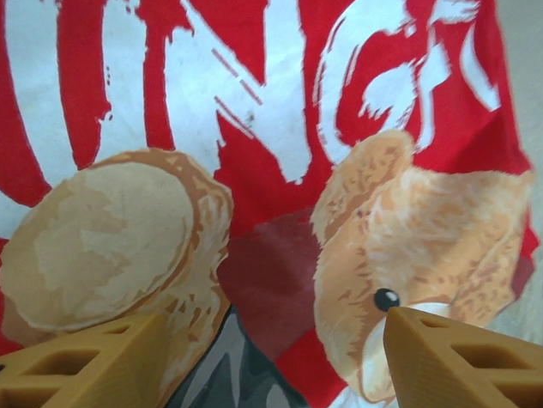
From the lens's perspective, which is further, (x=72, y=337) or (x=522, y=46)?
(x=522, y=46)

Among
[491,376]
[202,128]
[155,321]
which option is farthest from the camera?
[202,128]

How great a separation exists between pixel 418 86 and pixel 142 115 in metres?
0.113

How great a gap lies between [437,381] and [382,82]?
110 millimetres

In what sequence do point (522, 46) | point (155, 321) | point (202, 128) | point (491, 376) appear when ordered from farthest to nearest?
point (522, 46) > point (202, 128) > point (155, 321) > point (491, 376)

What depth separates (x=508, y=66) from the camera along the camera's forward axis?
176 mm

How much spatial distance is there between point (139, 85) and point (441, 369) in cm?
10.6

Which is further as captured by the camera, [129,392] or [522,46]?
[522,46]

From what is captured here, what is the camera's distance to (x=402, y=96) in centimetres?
14.0

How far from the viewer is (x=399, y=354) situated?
3.31 inches

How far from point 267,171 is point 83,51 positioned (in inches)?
2.59

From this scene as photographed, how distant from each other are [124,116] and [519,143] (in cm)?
19.6

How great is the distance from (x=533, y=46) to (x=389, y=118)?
0.381 feet

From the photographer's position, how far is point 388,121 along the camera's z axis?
0.138 metres

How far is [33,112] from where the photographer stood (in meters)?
0.091

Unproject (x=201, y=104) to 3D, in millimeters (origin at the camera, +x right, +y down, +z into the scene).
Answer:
(-23, -32, 108)

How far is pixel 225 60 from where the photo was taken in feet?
0.360

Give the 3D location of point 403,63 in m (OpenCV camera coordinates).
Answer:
(0.055, -0.058, 0.138)

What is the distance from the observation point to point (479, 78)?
0.157m

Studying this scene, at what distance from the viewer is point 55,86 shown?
0.092 metres

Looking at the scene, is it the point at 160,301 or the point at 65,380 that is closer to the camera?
the point at 65,380

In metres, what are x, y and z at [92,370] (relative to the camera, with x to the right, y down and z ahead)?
(-0.034, 0.032, 0.063)

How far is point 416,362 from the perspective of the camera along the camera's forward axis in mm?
74
